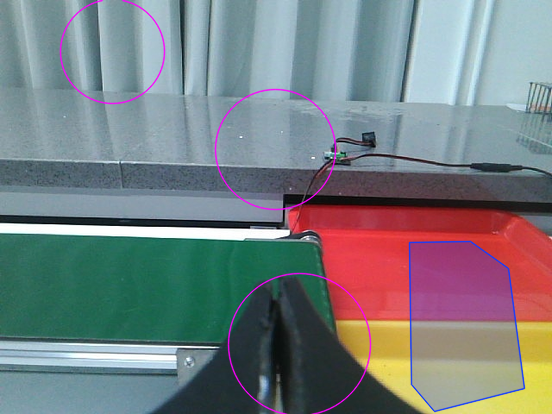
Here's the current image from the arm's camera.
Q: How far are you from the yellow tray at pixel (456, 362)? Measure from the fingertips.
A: 31.6 cm
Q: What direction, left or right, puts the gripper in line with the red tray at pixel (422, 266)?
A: Right
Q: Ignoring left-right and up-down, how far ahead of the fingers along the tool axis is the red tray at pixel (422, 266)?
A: 36.1 cm
